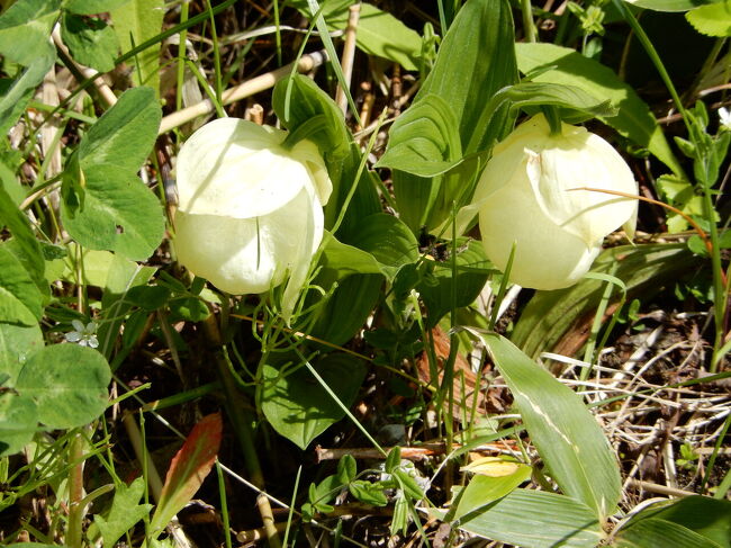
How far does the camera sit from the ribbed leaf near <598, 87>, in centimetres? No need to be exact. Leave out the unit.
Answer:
38
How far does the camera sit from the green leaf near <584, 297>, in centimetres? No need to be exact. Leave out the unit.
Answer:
35
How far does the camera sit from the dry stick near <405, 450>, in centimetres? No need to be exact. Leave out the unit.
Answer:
31
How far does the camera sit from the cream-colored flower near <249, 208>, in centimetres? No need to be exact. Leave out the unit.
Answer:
26
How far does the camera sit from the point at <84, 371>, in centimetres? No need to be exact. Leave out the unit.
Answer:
25
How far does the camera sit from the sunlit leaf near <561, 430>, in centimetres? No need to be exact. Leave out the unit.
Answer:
28
